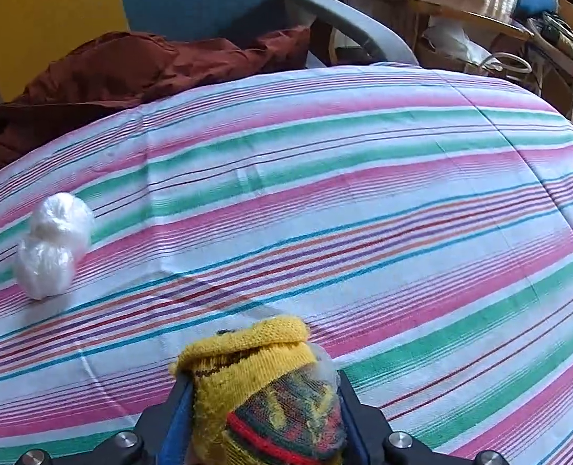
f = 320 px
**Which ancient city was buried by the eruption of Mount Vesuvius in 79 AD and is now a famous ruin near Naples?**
That city is Pompeii.

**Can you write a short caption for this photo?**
A gripper holds a yellow fabric item above a colorful striped cloth.

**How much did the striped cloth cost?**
I can't tell the cloth's price from the photo.

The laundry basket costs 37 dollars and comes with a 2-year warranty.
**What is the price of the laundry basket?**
The laundry basket costs 37 dollars.

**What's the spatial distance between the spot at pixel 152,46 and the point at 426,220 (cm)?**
39.1 cm.

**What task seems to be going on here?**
The gripper seems to be picking up or moving a yellow, patterned fabric item over a striped cloth.

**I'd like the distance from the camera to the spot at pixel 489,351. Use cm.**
14.8 cm.

